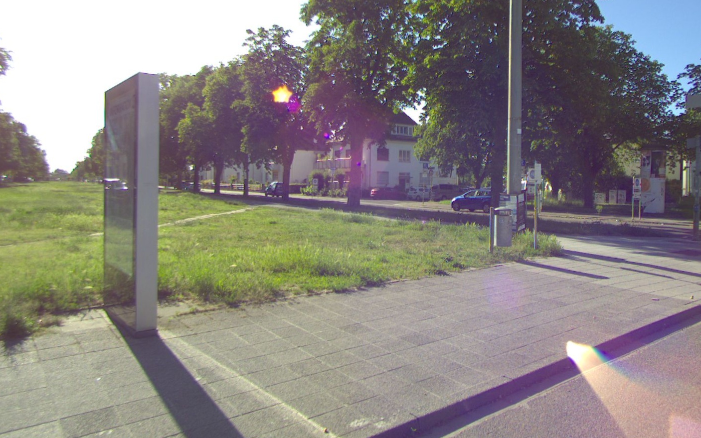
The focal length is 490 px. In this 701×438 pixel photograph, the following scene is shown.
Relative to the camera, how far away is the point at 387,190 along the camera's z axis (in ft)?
177

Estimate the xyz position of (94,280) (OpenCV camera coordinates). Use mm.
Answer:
(-3167, 730, 6518)

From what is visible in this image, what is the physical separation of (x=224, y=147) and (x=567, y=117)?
108 feet

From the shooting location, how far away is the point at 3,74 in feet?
112

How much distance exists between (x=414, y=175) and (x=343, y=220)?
45.8 meters

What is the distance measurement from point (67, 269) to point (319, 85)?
62.7ft

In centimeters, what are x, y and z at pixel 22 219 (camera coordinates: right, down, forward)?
(-963, -3, 1548)

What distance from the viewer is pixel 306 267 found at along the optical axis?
7.95 meters

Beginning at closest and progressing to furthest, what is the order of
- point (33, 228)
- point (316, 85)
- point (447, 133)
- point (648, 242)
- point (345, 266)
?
point (345, 266)
point (648, 242)
point (33, 228)
point (316, 85)
point (447, 133)

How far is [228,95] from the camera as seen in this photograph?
4383cm

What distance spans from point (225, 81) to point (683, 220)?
35746 mm

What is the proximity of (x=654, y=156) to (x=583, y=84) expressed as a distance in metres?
15.6

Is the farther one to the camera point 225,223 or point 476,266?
point 225,223

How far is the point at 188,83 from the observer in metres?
52.5

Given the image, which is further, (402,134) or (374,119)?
(402,134)

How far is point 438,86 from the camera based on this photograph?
1856cm

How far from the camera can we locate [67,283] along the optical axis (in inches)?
247

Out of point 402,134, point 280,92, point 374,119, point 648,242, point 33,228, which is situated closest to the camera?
point 648,242

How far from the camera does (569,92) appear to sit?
653 inches

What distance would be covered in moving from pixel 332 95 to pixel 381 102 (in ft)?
13.1

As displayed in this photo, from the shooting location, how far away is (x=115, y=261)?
8265 mm

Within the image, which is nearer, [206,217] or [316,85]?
[206,217]

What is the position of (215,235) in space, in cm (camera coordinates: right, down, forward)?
(-325, 38, 1234)
